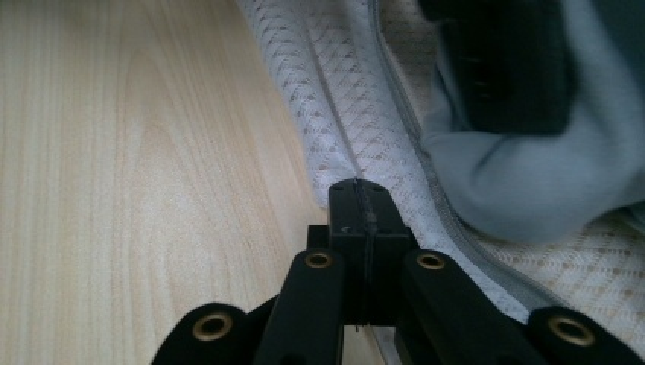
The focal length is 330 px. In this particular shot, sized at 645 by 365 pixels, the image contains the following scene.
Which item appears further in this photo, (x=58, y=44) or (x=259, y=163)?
(x=58, y=44)

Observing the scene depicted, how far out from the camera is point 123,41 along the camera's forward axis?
0.152 m

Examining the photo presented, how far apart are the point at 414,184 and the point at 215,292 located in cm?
7.2

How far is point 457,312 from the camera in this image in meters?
0.054

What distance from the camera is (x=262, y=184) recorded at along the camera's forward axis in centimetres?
12.1

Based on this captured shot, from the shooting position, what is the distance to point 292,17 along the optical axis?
5.30 inches

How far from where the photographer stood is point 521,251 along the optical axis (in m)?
0.094

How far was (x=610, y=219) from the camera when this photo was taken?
0.309 feet

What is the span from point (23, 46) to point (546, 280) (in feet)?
0.747

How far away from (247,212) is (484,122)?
8.0cm

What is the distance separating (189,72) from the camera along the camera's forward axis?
143mm

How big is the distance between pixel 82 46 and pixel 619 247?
21.8 cm

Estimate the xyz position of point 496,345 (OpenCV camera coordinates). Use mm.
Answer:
(25, 23, 47)

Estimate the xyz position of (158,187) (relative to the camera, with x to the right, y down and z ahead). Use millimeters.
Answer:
(-60, 2, 121)

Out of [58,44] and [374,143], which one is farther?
[58,44]

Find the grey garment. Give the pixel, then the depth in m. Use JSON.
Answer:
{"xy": [524, 174], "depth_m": 0.084}

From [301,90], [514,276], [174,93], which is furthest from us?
[174,93]

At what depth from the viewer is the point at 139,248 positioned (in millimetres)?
112
